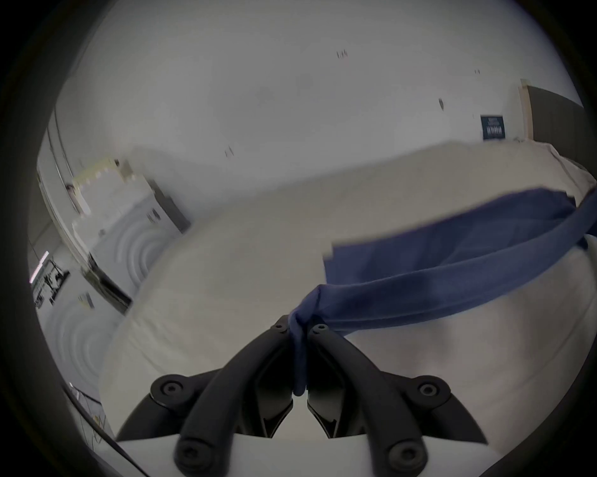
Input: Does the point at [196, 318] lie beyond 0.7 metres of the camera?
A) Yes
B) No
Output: B
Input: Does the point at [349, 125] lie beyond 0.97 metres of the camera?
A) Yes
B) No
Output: B
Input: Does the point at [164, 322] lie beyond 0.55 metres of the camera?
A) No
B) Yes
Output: A
